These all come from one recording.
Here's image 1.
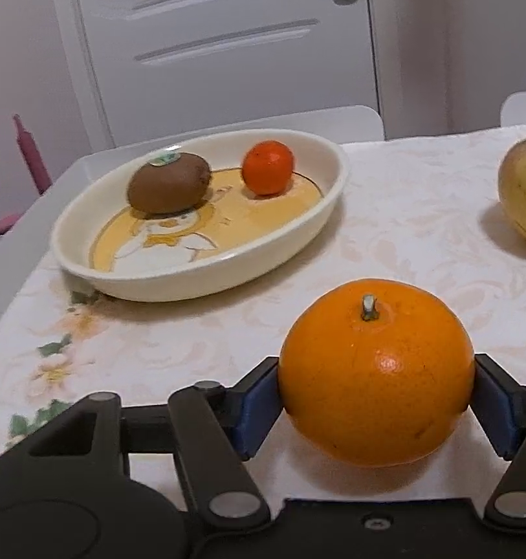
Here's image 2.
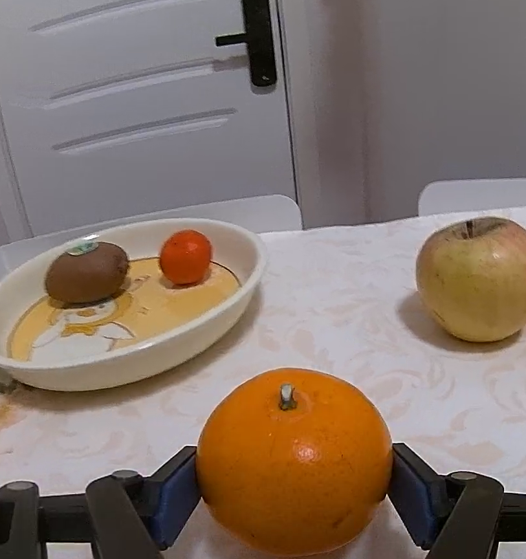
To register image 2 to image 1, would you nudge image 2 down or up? up
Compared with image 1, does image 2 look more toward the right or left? right
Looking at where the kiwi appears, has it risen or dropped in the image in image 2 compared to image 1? dropped
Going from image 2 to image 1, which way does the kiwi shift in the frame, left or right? right
